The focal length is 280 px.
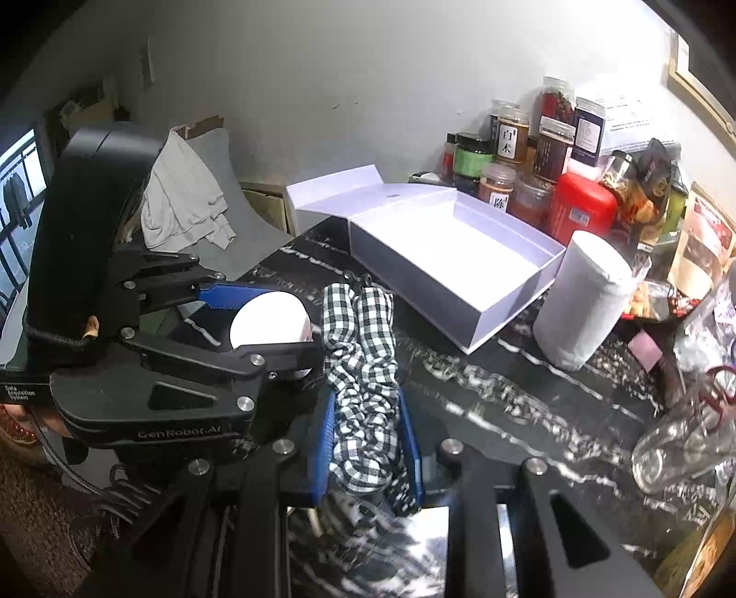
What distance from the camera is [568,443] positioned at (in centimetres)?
20.0

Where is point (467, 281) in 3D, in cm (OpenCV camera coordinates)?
(13.3, -5.3, 35.5)

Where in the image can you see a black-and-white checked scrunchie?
(360, 368)

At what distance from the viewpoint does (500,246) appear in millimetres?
415

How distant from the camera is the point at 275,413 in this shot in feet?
0.787

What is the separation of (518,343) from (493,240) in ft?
0.714

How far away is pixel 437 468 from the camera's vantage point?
2.81 inches

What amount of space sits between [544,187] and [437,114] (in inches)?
12.38

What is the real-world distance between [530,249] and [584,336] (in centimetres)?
20.6

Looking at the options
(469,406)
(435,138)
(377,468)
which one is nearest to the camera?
(377,468)

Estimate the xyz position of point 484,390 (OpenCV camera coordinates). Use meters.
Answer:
(0.112, 0.066, 0.248)

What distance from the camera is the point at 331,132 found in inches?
25.78

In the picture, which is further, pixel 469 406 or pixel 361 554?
pixel 469 406

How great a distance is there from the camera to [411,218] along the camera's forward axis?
1.378 ft

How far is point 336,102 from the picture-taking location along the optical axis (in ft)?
1.909

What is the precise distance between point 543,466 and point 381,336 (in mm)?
96

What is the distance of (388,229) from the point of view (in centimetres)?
40.4

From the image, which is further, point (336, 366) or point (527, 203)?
point (527, 203)
